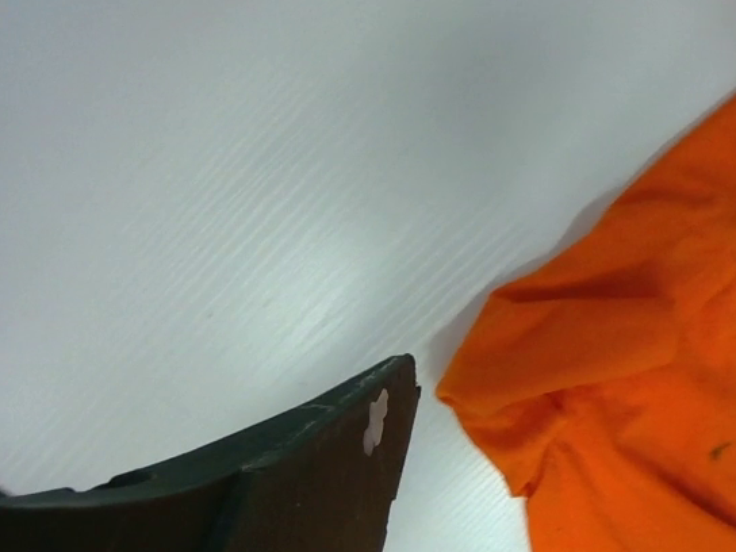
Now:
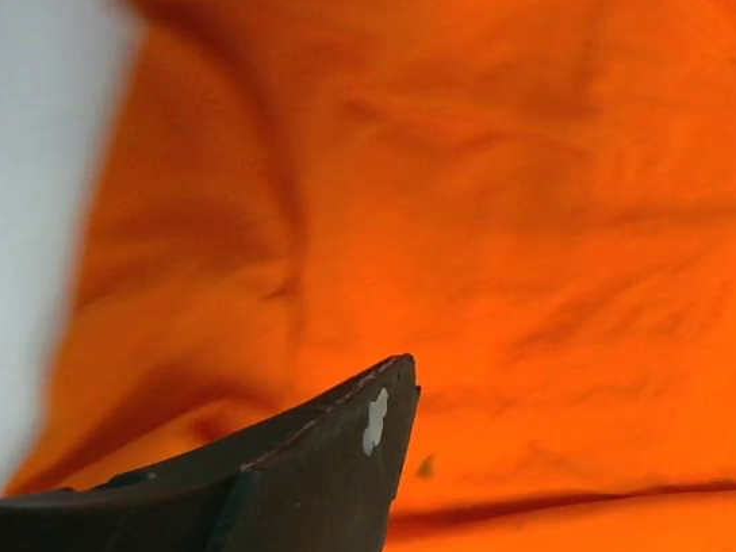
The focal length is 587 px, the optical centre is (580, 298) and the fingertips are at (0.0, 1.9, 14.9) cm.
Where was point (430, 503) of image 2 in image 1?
[699, 484]
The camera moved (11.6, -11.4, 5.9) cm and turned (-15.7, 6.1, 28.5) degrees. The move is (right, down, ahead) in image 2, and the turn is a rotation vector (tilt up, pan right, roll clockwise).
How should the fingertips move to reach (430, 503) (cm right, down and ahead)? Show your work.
Match in image 1: (699, 484)
Lens distortion: small
With the camera's turn undone = (699, 484) rotated by (15.7, -6.1, -28.5) degrees = (666, 262)
Disparity in y = 262 − 503 = -241 px
Pixels from centre = 262 − 298 = -36 px
Depth = (focal length × move down − pixels from centre × move ahead) ÷ disparity = (587 × (-11.4) − (-36) × 5.9) ÷ (-241) = (-6691.8 − (-212.4)) ÷ (-241) = -6479.4 ÷ (-241) = 26.9 cm
Right of the camera = (x − centre x) × depth ÷ focal length = (430 − 580) × 26.9 ÷ 587 = -6.9 cm
Down from the camera = (y − centre y) × depth ÷ focal length = (503 − 298) × 26.9 ÷ 587 = 9.4 cm
From the fingertips = (right, down, depth) − fingertips = (-6.9, 9.4, 26.9) − (0.0, 1.9, 14.9) = (-6.9, 7.5, 12.0) cm
Between the fingers? no
